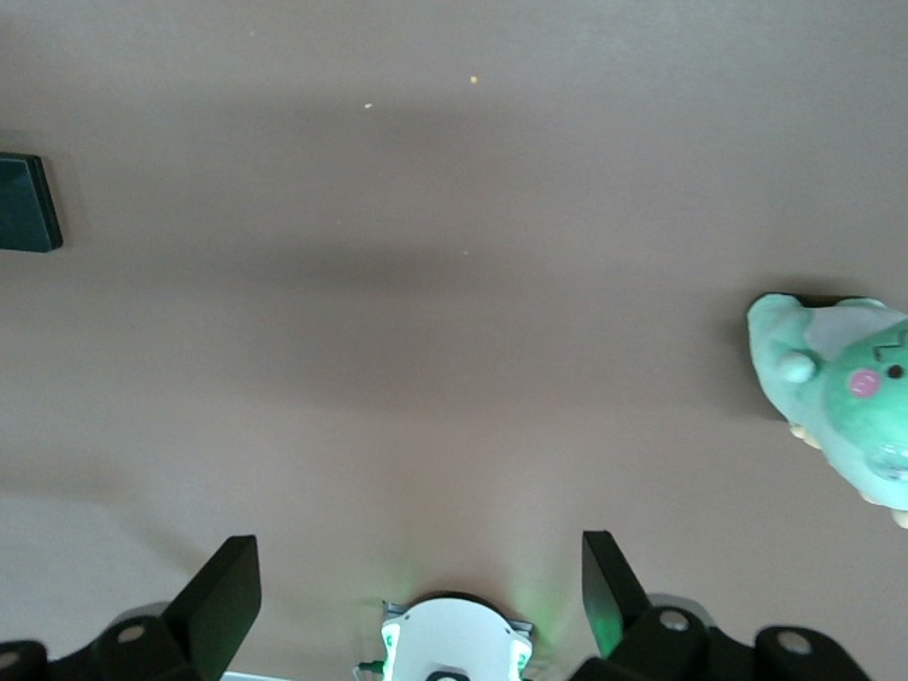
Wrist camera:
Give the two-axis move, ignoring depth, that centers the gripper on the plush toy. Report lengths in cm.
=> right: 26, then up: 2
Along the gripper's forward direction, how far do the fingertips have left to the plush toy? Report lengths in cm.
=> 20
